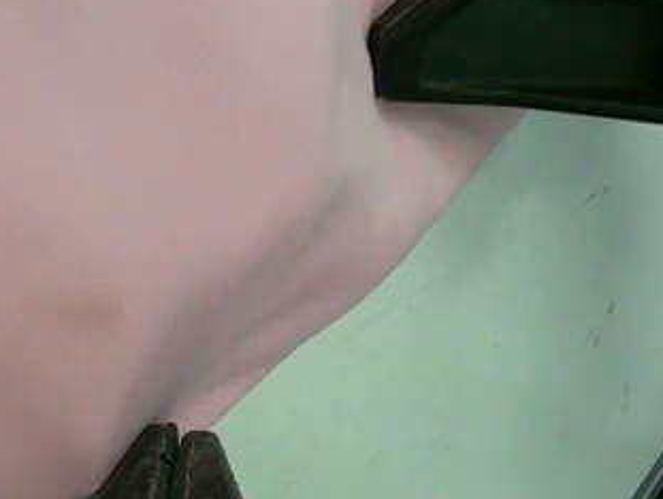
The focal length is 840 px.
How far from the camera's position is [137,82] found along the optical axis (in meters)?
0.119

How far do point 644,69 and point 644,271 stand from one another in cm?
19.0

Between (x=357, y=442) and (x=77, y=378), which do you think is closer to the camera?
(x=77, y=378)

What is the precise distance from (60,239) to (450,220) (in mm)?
137

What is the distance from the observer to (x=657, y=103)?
192 mm

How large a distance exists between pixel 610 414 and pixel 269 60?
270 mm

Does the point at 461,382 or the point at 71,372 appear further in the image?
the point at 461,382

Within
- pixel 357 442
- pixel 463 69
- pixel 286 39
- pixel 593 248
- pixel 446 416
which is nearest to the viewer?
pixel 286 39

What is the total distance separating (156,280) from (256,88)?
3.5 cm

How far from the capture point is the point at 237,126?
0.439 ft

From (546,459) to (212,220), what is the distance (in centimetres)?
21.3

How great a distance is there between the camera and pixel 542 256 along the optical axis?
28.0 cm

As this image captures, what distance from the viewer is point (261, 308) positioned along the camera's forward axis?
0.151m

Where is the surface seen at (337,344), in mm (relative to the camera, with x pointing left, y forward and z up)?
(-1, 192, -22)

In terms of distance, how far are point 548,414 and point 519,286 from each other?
5.9 cm

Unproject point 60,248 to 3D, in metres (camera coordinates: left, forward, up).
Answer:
(0.036, 0.108, 0.000)

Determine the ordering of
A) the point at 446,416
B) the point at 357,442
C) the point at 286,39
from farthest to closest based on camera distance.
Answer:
the point at 446,416 → the point at 357,442 → the point at 286,39

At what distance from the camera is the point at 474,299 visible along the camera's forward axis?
24.5 centimetres

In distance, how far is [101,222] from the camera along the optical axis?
0.114 m

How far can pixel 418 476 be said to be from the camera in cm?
22.9

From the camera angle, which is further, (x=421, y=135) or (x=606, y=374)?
(x=606, y=374)

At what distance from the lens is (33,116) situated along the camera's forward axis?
10.5 centimetres

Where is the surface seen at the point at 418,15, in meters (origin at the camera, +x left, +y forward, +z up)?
(-0.016, 0.173, 0.045)
